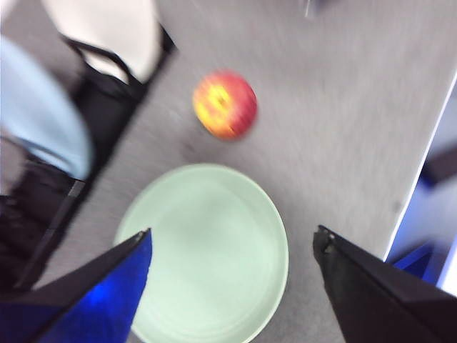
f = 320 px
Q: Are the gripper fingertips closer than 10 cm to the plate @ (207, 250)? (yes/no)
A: no
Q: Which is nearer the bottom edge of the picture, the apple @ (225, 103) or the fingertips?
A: the fingertips
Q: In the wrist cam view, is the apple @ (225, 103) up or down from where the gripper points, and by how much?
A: 1.7 cm up
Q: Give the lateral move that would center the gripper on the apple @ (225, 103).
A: 0.9 cm to the left
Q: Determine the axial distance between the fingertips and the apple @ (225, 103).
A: ~24.9 cm
